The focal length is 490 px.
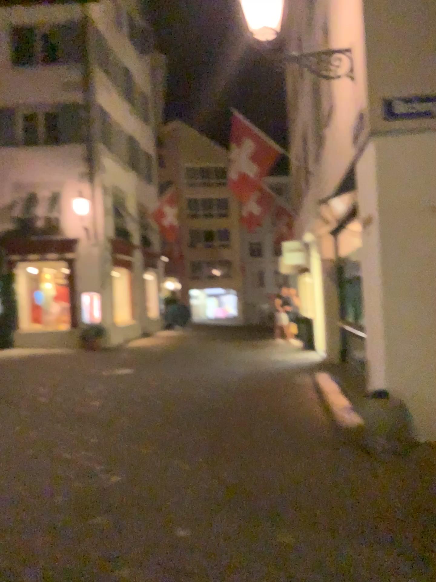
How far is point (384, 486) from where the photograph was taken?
12.1ft

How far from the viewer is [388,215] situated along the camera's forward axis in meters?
4.84

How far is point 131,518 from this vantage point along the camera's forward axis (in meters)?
3.34

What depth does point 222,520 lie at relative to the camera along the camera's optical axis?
129 inches

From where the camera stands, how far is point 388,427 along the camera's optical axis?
14.9 ft

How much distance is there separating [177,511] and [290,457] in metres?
1.32

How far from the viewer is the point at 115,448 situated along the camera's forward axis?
4.77 meters

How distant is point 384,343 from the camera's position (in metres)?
4.78

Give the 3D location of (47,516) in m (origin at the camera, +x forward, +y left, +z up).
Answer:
(3.41, 1.17, -1.60)

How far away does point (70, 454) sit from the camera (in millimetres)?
4617

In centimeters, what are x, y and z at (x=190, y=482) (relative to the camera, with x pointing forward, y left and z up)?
(392, 21, -157)

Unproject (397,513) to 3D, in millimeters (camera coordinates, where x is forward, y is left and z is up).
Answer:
(3301, -1210, -1535)

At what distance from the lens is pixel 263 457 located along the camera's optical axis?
4.39m

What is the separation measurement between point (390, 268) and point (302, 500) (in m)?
2.35
